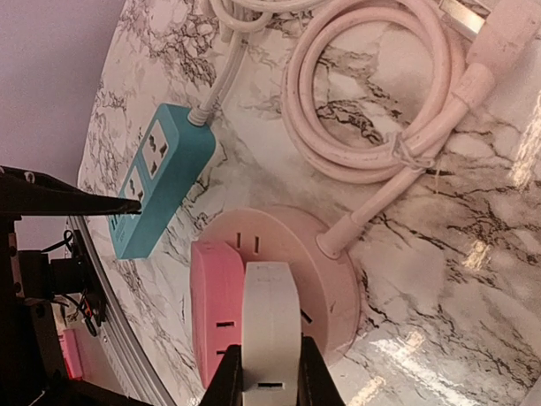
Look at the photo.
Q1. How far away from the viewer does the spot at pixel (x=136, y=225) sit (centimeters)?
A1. 23.7 cm

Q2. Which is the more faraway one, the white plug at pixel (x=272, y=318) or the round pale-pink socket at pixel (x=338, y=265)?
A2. the round pale-pink socket

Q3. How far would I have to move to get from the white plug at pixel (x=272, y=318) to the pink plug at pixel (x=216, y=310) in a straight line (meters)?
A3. 0.038 m

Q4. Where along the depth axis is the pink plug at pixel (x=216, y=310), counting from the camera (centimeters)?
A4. 10.9 cm

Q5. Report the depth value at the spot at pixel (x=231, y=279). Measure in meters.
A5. 0.112 m

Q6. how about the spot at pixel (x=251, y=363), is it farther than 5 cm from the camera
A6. yes

